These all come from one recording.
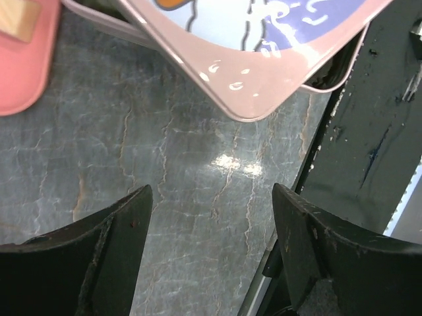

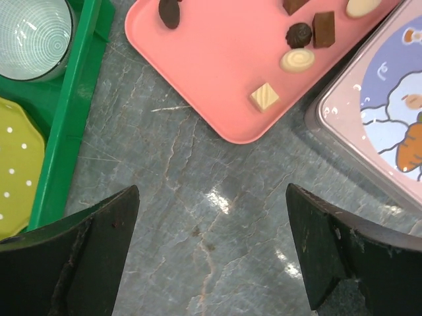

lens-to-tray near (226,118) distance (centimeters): 31.0
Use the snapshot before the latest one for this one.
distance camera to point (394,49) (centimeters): 22.6
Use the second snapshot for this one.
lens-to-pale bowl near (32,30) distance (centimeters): 30.2
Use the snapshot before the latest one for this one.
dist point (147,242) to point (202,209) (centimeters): 5.9
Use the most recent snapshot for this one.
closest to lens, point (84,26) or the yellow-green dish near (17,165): point (84,26)
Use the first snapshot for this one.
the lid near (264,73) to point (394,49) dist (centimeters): 17.4
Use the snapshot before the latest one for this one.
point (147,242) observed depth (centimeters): 23.5
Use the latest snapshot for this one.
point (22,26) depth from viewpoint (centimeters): 29.7
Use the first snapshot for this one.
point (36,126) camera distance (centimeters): 19.2
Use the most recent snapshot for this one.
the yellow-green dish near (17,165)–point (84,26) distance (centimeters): 20.0
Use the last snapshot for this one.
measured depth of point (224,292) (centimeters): 31.8
